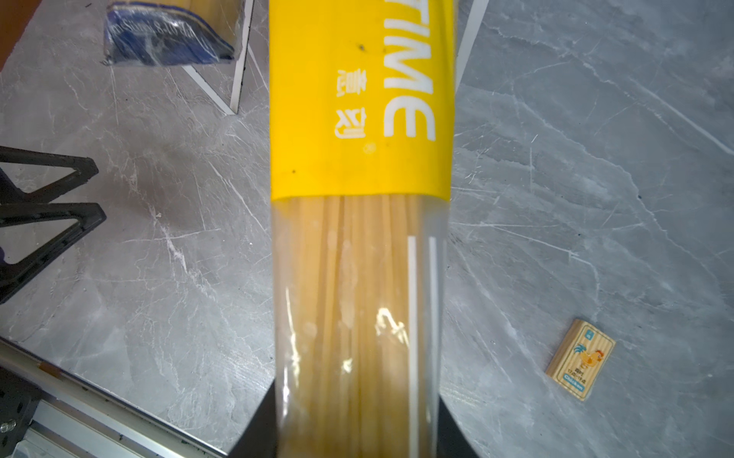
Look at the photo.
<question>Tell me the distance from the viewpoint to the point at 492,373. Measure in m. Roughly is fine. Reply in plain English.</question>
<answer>The estimated depth of the point at 492,373 from the camera is 0.26 m.</answer>
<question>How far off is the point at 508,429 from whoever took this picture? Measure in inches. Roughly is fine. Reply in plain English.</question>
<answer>From the lens, the point at 508,429 is about 10 in away.</answer>
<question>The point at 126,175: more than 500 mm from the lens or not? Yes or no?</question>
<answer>no</answer>
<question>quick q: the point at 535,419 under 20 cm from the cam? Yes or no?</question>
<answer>no</answer>
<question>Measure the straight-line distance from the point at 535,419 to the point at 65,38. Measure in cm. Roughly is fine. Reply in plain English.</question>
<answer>Straight-line distance, the point at 535,419 to the point at 65,38: 83 cm.</answer>
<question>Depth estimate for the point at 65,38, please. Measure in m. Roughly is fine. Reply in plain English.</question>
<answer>The point at 65,38 is at a depth of 0.43 m.</answer>
